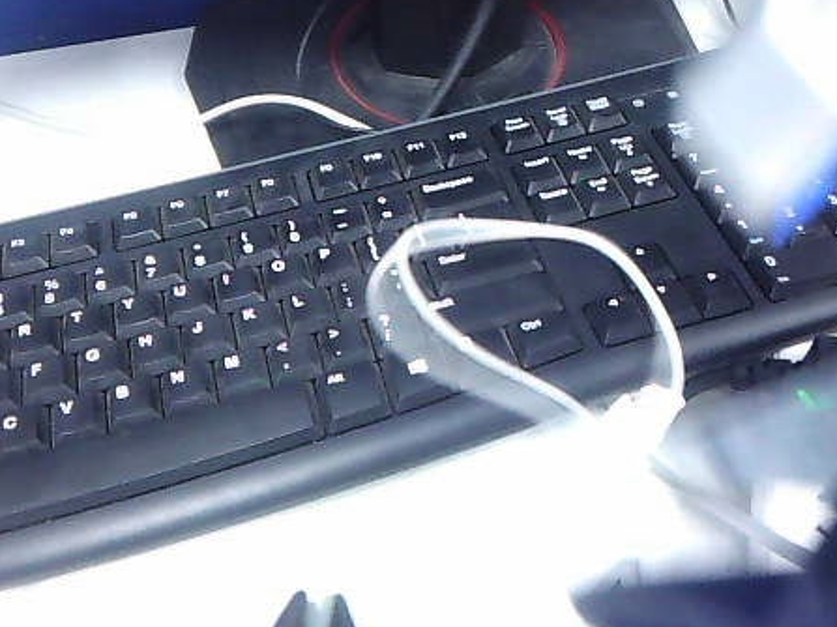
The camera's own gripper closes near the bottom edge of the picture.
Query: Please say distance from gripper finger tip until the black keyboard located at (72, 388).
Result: 23 cm.
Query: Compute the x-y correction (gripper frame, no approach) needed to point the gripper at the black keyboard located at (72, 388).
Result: Left 11 cm and down 10 cm.
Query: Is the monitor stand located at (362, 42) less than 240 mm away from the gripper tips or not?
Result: Nope.
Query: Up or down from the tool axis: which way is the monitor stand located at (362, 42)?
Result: Down.
